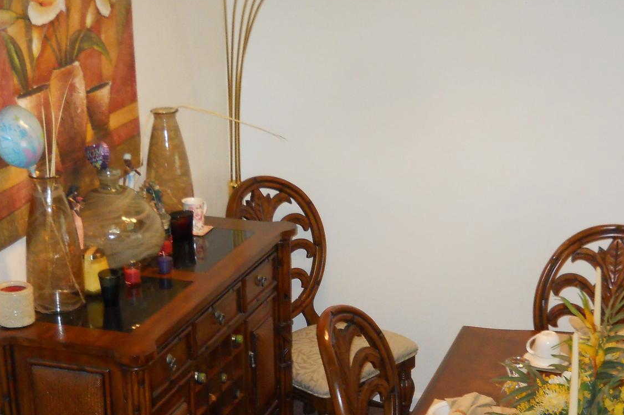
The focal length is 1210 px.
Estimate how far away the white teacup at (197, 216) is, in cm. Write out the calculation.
Edge pixels: (192, 196), (200, 235)
Actual size ≈ 14.1 cm
Size in pixels = sqrt((200 - 192)^2 + (235 - 196)^2) = 40 px
Distance = focal length * actual size / size in pixels = 1210 * 14.1 / 40 = 426.5 cm
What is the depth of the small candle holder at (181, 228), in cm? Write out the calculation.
Edge pixels: (179, 209), (180, 246)
Actual size ≈ 12.4 cm
Size in pixels = sqrt((180 - 179)^2 + (246 - 209)^2) = 37 px
Distance = focal length * actual size / size in pixels = 1210 * 12.4 / 37 = 405.5 cm
